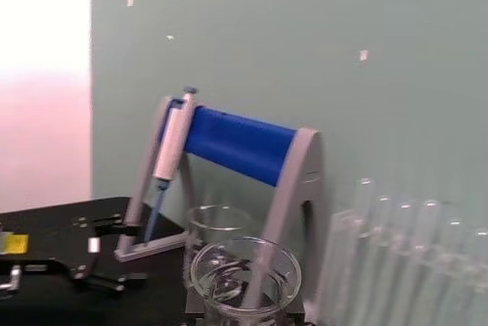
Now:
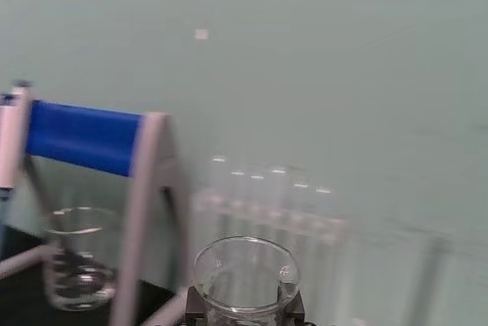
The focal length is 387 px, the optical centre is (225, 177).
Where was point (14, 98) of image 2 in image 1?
[182, 102]
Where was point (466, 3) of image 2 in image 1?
out of view
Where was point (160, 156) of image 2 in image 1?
[306, 170]
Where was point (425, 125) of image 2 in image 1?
out of view
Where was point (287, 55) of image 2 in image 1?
[457, 81]
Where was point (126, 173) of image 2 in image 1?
[273, 182]
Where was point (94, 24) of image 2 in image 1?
[258, 40]
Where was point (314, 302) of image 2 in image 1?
out of view
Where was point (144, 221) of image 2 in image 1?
[282, 230]
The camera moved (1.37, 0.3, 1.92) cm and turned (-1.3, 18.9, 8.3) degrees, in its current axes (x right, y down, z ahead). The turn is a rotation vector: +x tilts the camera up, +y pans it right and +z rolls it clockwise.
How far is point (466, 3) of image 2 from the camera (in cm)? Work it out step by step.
Same point in image 1: out of view, so can't triangulate
Depth ≈ 31.7 cm
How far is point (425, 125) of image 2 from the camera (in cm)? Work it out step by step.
Same point in image 1: out of view, so can't triangulate
Depth ≈ 35.3 cm
